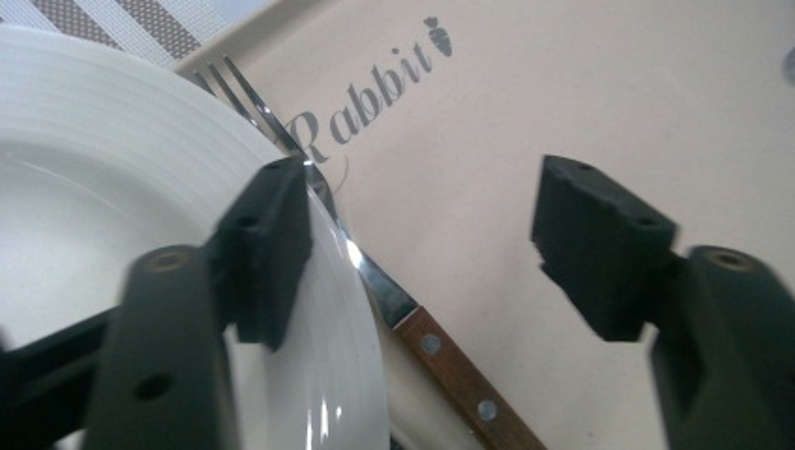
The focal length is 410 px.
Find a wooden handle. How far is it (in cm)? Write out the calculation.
Position in the image: (434, 344)
Opposite edges: (453, 402), (482, 376)
Size in the image = √((482 - 453)² + (402 - 376)²) = 39 px
Physical size ≈ 1.2 cm
Depth = focal length · physical size / size in the image = 410 · 1.2 / 39 = 12.6 cm
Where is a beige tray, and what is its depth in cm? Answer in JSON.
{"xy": [636, 87], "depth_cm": 18.6}
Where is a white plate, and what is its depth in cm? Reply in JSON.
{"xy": [130, 156], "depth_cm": 11.5}
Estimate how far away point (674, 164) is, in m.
0.179
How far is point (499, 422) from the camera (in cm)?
12.8
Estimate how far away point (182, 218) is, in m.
0.117
